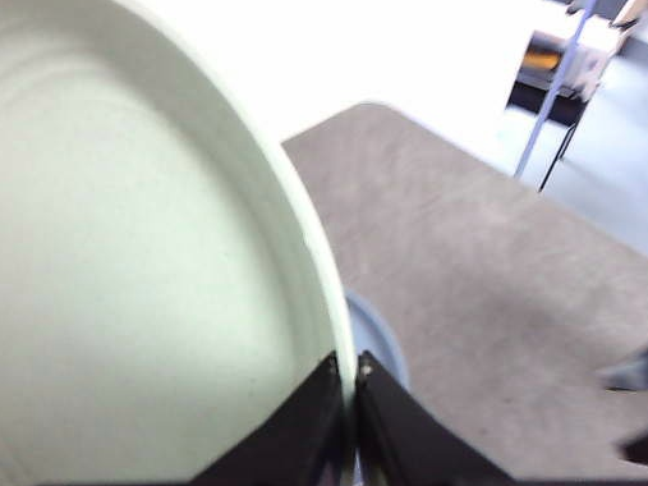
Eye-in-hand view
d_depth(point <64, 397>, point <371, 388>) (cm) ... 7.7
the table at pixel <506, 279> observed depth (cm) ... 79.9
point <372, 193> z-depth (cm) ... 89.7
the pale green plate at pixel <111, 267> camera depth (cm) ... 17.1
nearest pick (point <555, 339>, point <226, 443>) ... point <226, 443>
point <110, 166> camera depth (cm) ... 16.3
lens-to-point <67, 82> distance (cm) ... 15.9
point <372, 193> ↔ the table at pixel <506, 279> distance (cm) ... 24.1
